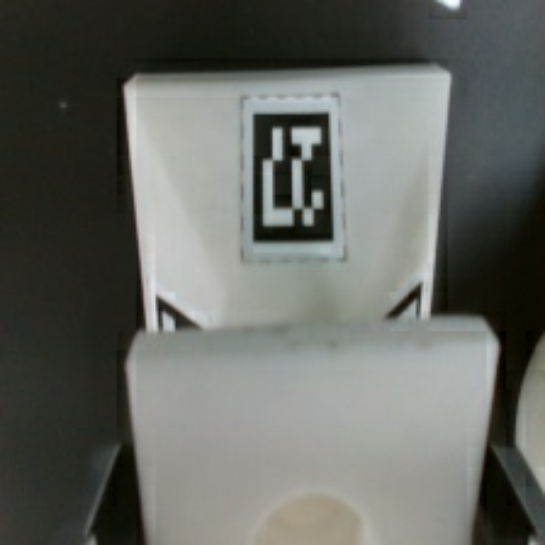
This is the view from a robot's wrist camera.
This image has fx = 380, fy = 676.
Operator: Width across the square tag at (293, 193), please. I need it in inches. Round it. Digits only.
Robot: 1
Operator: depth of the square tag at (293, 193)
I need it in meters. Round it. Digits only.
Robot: 0.10
